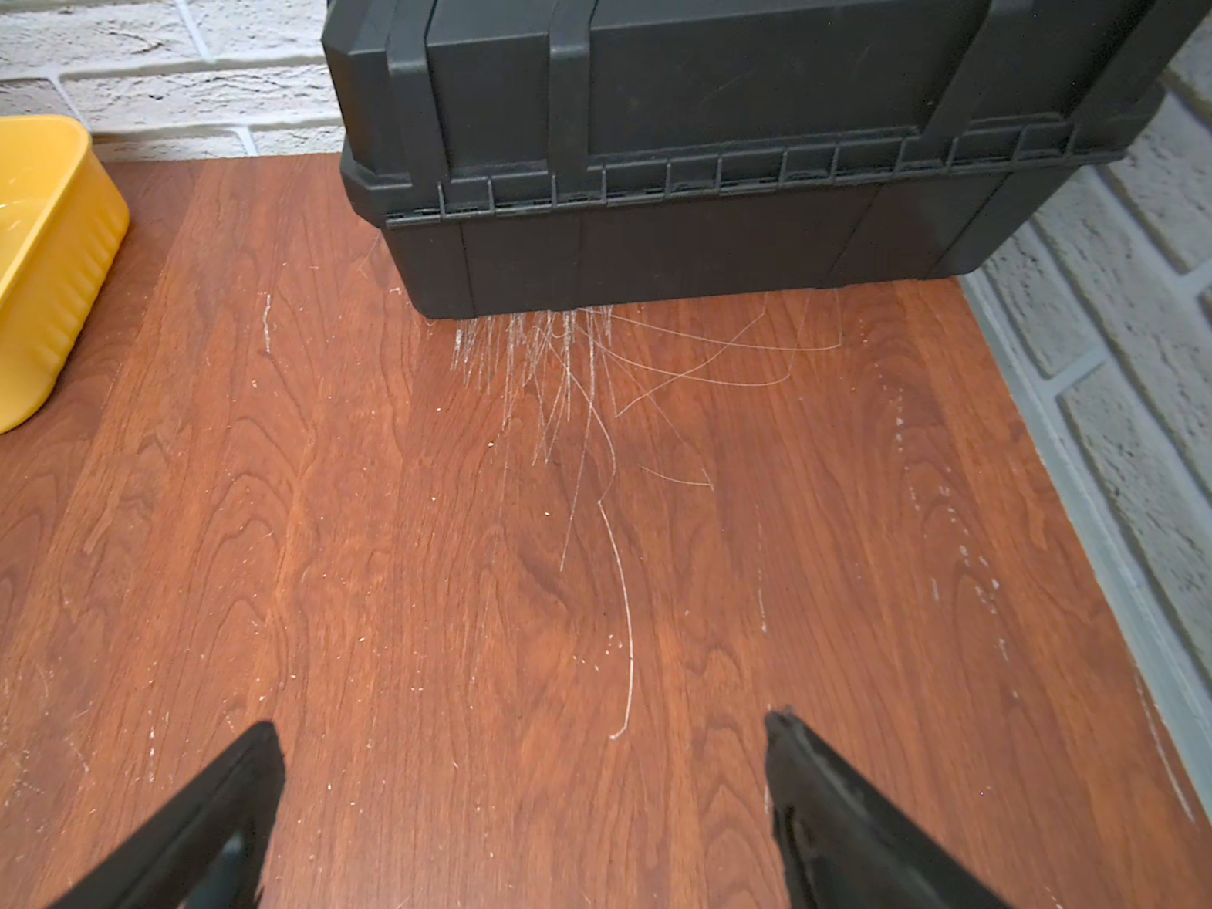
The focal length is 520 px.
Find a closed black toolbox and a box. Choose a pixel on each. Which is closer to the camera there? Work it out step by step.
Closed black toolbox: at (734, 161), depth ~ 26.6 cm
Box: at (75, 239), depth ~ 38.4 cm
Depths: 26.6 < 38.4
Closer to the camera: closed black toolbox
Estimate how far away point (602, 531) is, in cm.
29.3
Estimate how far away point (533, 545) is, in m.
0.29
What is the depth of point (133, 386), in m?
0.36
